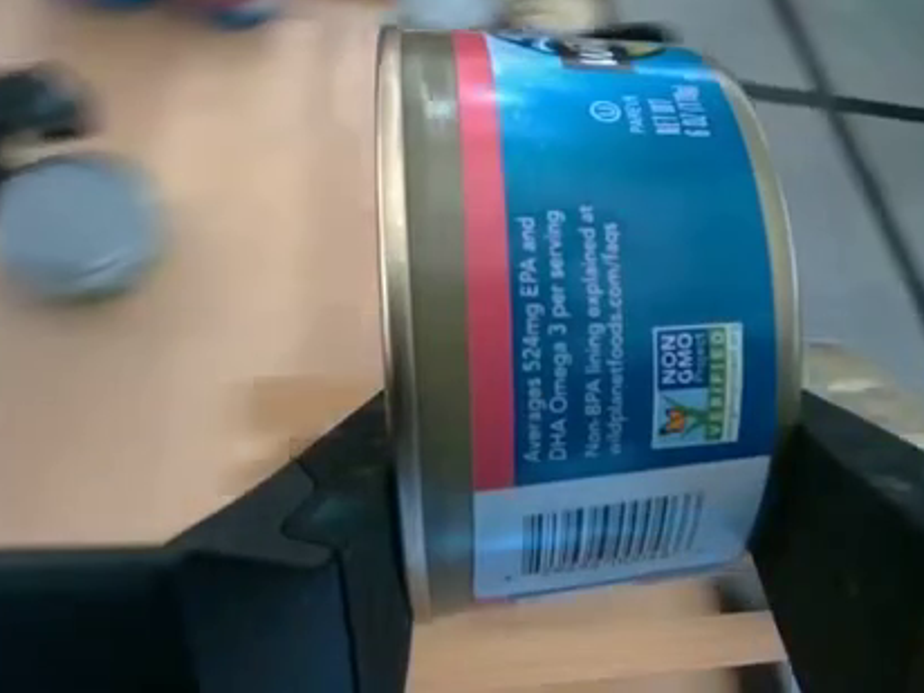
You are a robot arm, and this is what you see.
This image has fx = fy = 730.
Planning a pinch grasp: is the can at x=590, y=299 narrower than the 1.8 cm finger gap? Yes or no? no
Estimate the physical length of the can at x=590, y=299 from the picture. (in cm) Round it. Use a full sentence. The span of the can at x=590, y=299 along its longest direction is 7 cm.
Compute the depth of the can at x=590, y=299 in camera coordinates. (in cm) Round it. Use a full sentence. The depth of the can at x=590, y=299 is 8 cm.
